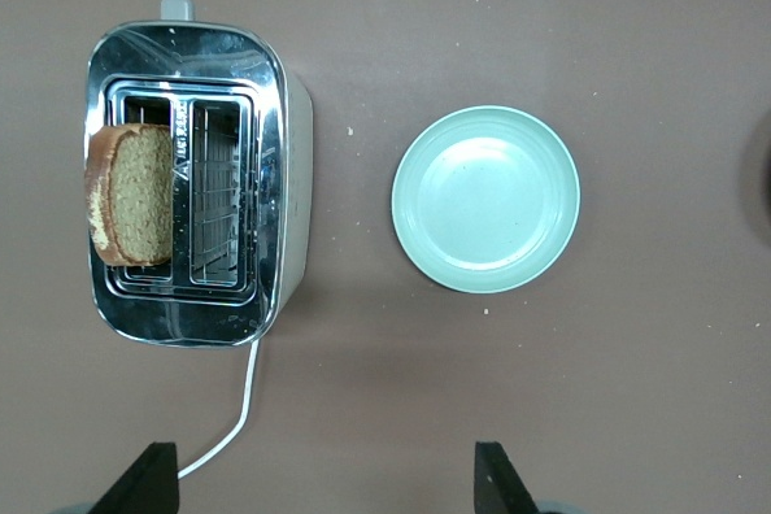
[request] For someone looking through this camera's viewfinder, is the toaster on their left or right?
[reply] left
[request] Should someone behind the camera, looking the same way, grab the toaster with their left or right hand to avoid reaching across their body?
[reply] left
